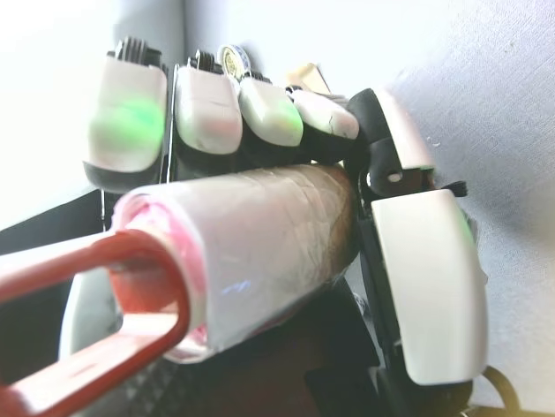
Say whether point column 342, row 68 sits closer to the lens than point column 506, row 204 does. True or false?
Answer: False
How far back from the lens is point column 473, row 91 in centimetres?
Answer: ~17.3 cm
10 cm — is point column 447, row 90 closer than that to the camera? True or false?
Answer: False
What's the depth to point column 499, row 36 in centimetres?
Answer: ~15.1 cm
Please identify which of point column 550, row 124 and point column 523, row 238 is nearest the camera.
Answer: Point column 550, row 124
